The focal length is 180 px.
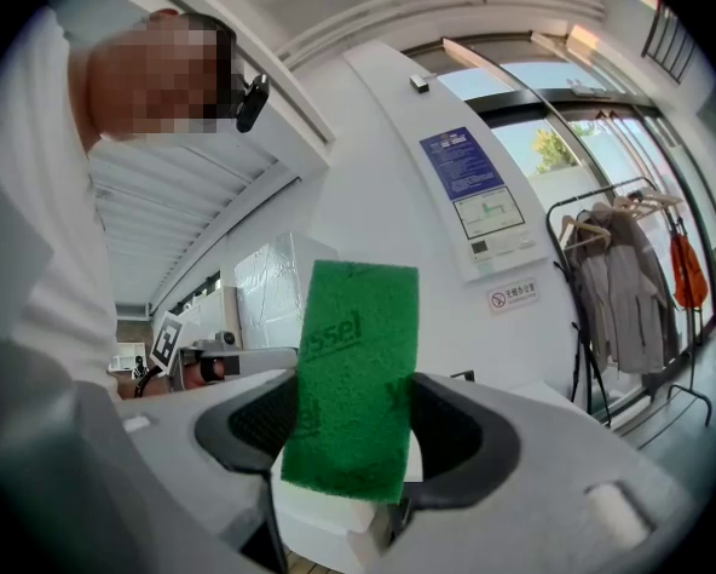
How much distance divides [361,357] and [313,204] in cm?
140.8

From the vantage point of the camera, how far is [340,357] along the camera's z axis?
10.0 cm

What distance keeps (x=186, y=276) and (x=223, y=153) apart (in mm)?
2186

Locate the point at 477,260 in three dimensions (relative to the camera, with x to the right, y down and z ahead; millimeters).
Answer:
(556, -117, 765)

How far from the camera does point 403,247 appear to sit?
0.974 m

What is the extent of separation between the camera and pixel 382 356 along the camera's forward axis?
100 mm

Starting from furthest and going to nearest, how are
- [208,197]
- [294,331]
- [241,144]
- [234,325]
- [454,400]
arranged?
[208,197], [241,144], [234,325], [294,331], [454,400]

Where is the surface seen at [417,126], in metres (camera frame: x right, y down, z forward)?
(0.408, -1.074, 0.952)

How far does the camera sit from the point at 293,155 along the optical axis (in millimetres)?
1088

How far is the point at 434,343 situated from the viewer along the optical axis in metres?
0.846

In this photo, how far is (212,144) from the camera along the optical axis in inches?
38.62

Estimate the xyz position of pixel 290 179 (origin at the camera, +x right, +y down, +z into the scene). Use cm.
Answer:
(-59.2, -94.0, 141.0)

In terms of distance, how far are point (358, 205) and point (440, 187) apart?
20.36 inches

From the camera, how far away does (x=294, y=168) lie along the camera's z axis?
121.6cm

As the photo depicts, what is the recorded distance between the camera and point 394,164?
1047mm

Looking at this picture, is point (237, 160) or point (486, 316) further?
point (237, 160)

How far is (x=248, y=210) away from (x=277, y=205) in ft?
1.339

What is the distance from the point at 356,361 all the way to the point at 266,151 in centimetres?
186.3

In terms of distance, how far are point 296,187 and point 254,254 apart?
2.904 ft

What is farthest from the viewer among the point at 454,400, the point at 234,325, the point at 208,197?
the point at 208,197

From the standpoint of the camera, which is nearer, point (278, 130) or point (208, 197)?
point (278, 130)

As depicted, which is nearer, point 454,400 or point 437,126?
point 454,400

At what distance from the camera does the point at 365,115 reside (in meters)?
1.214
